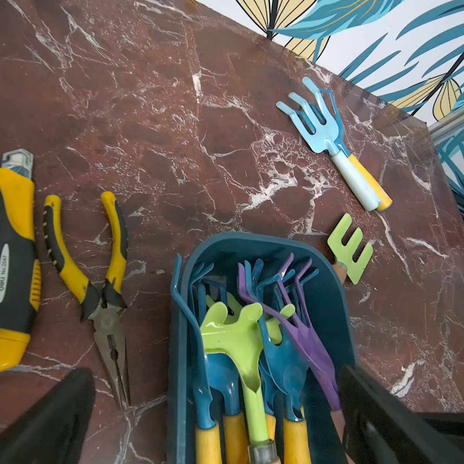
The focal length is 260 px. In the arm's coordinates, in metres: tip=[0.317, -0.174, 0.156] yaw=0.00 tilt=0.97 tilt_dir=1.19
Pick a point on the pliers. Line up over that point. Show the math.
Pliers: at (104, 306)
Going straight down, the gripper lands at: (133, 363)
Offset right in the picture ~ -0.029 m
Offset up in the picture ~ 0.039 m
Picture right, in the arm's axes = (cos(yaw), sin(yaw)) = (cos(0.00), sin(0.00)) = (1.000, 0.000)
Picture up, in the arm's axes = (-sin(yaw), cos(yaw)) = (0.000, 1.000)
Move = offset right * picture right + offset up * picture up = -0.029 * (1.000, 0.000) + 0.039 * (0.000, 1.000) = (-0.029, 0.039) m
New position = tip + move = (0.317, -0.174) + (-0.029, 0.039) = (0.288, -0.135) m
Distance to move = sqrt((-0.029)**2 + 0.039**2) = 0.049 m
Already lined up (within 0.02 m)? 0.049 >= 0.02, so no
